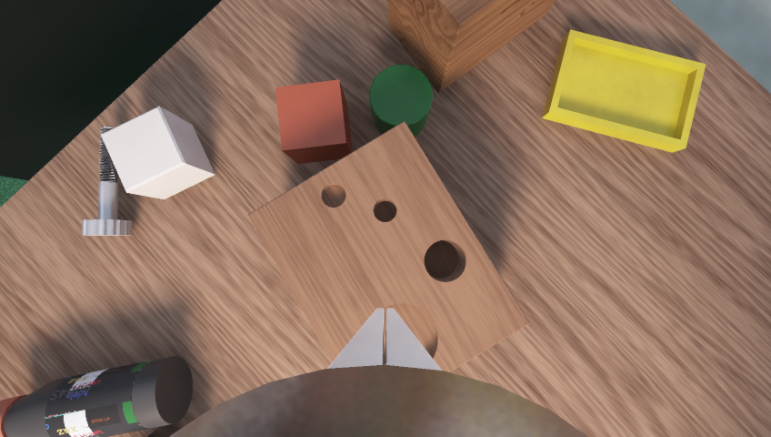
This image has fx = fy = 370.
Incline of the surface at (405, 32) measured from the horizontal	90°
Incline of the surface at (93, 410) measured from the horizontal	7°
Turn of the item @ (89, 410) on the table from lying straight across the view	11°
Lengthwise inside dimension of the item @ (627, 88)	89 millimetres
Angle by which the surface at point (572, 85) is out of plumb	90°
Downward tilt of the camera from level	86°
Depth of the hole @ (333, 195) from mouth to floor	6 millimetres
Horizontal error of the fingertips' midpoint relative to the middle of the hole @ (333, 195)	64 millimetres
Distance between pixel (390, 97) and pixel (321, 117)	47 millimetres
